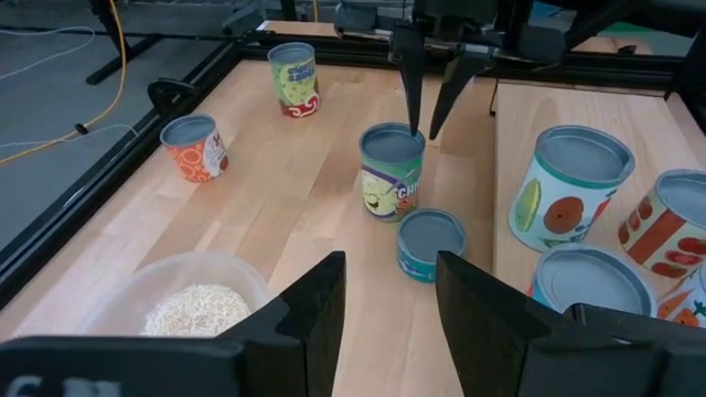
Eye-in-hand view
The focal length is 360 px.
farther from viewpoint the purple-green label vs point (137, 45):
Point (137, 45)
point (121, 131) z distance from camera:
197 cm
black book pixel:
Not in the image
